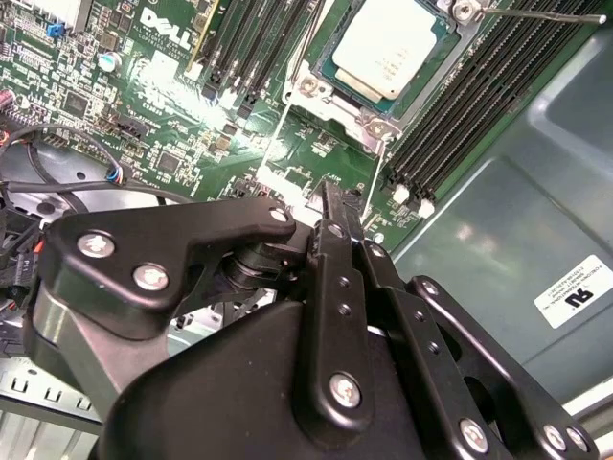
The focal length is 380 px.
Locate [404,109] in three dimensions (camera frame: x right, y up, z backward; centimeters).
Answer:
(5.7, 6.8, -21.6)

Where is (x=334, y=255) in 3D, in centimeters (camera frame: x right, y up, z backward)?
(0.8, -0.8, -10.7)

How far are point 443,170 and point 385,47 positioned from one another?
0.08 metres

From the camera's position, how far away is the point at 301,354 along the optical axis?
7.2cm

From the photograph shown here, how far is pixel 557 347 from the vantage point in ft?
0.47

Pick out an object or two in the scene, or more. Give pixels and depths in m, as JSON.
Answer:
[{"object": "case wall", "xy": [498, 192], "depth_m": 0.210}, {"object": "printed label", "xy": [575, 292], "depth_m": 0.148}, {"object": "green motherboard", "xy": [145, 106], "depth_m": 0.214}]

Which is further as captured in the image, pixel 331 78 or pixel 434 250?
pixel 434 250

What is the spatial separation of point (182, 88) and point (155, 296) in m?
0.17

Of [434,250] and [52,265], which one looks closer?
[52,265]

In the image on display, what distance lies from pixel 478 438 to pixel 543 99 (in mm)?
210

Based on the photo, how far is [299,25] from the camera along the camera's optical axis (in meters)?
0.19

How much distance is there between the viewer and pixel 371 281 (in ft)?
0.37

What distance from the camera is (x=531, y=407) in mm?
86

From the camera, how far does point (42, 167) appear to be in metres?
0.23

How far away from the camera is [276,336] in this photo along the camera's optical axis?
0.08 metres

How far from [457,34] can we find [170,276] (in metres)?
0.20

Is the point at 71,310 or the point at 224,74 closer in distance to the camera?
the point at 71,310

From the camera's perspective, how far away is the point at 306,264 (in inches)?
4.42
